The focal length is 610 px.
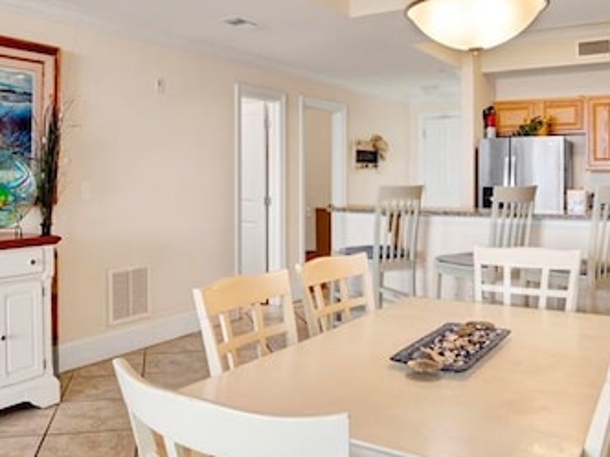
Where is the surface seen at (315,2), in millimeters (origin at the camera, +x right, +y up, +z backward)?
(59, 1387, -3684)

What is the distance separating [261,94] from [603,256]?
10.3ft

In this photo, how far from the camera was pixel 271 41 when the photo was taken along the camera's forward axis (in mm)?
4705

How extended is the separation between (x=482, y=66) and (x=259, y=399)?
5.06 meters

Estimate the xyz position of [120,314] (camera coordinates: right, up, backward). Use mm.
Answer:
(-1313, -605, -4327)

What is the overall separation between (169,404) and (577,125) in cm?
607

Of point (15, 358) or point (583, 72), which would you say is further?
point (583, 72)

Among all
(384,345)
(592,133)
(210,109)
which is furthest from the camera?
(592,133)

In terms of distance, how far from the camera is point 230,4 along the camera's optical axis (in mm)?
3701

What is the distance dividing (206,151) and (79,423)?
2485 millimetres

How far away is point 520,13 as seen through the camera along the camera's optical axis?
215cm

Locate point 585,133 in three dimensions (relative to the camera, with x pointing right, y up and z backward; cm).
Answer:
(273, 95, -617)

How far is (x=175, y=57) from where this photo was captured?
4.63 m

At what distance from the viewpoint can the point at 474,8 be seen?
2.09 m

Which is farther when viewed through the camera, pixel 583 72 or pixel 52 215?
pixel 583 72

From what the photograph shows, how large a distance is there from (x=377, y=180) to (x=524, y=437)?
21.3 feet

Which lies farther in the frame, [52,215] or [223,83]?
[223,83]

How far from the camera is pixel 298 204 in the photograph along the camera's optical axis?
6165 mm

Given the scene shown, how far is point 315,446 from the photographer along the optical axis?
88 centimetres

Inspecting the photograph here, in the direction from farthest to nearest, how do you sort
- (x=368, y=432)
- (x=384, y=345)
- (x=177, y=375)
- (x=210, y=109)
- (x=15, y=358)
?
(x=210, y=109)
(x=177, y=375)
(x=15, y=358)
(x=384, y=345)
(x=368, y=432)

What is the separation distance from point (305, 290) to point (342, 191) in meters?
4.78

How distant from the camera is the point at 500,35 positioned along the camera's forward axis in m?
2.24

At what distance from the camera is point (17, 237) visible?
3.25m
